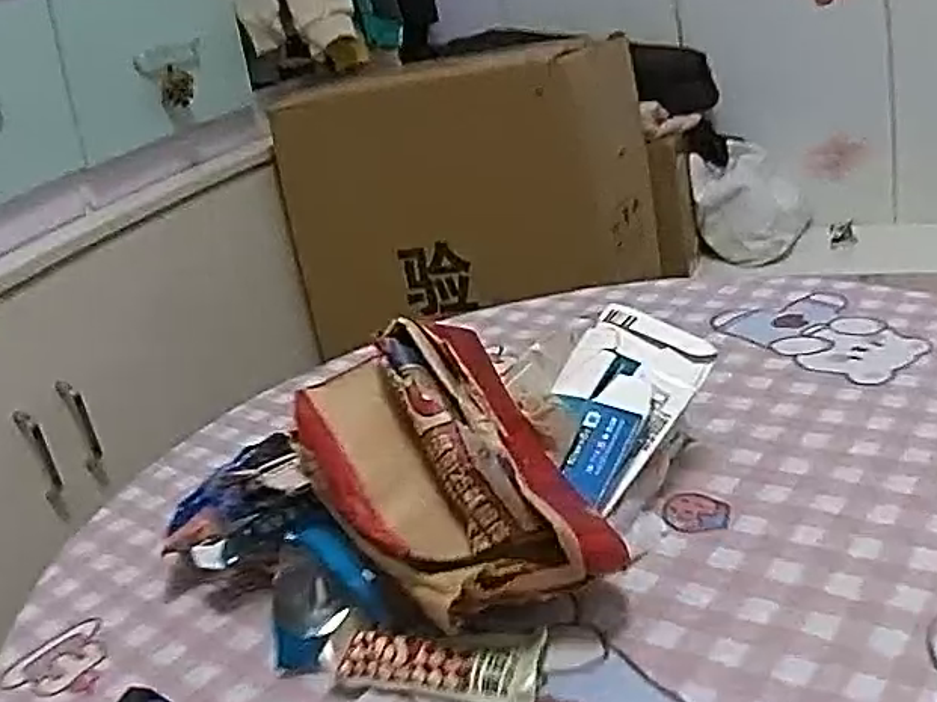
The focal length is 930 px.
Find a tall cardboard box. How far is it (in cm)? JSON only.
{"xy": [476, 181], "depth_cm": 116.5}
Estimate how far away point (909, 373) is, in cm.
45.8
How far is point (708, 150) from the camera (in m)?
1.601
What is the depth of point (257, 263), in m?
1.230
